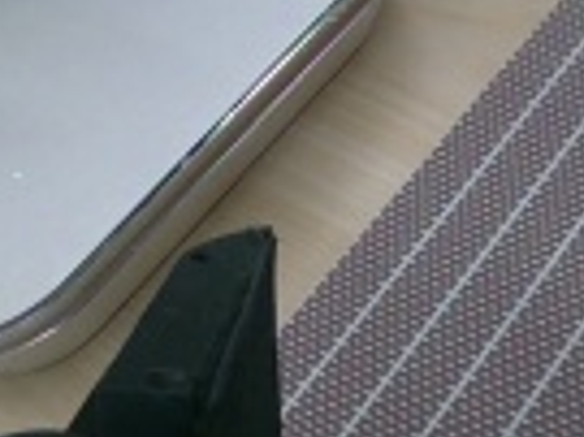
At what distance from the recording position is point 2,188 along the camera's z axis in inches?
8.95

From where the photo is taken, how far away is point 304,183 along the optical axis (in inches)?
8.42

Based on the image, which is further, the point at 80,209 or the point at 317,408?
the point at 80,209

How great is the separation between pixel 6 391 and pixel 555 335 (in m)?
0.112

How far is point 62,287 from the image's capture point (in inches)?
7.05

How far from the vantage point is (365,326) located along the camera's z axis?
189mm

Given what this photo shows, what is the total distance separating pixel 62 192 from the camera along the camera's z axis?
0.223m

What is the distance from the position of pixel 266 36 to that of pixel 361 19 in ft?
0.093

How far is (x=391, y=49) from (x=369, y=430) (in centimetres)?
9.8

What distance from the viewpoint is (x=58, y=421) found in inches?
7.60

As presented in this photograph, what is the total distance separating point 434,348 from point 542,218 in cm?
3.7

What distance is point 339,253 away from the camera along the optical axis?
0.660 ft

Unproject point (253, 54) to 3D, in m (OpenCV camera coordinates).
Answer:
(-0.009, -0.040, 0.233)

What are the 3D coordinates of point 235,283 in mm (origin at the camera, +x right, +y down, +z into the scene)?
(-5, 6, 92)

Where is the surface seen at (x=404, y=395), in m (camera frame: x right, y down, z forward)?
(0.022, 0.034, 0.179)

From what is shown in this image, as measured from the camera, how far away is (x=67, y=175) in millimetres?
225

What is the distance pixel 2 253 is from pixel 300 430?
0.082m

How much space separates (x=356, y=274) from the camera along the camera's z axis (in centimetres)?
19.7

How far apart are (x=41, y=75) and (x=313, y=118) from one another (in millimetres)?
73

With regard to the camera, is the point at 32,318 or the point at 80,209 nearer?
the point at 32,318
